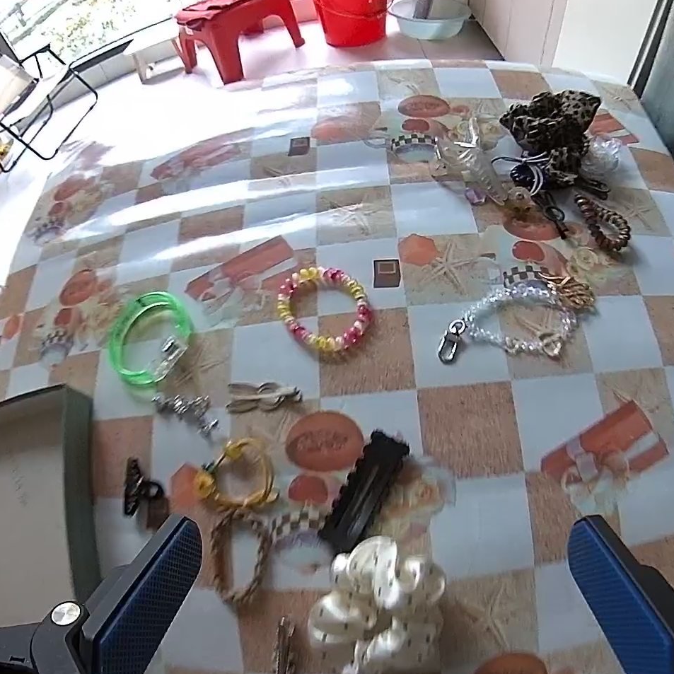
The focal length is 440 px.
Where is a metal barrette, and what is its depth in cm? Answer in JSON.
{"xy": [284, 655], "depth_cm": 24.3}
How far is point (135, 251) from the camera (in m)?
0.350
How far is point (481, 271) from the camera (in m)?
0.322
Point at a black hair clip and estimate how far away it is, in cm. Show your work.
Pixel: (362, 498)
Opposite edges: (331, 552), (396, 437)
Span in pixels = sqrt((396 - 331)^2 + (552 - 437)^2) = 132 px
Actual span: about 8.6 cm
Distance = focal length * actual span / span in pixels = 440 * 8.6 / 132 = 28.7 cm
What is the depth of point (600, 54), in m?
0.467
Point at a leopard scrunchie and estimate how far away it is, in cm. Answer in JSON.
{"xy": [549, 118], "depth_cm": 32.5}
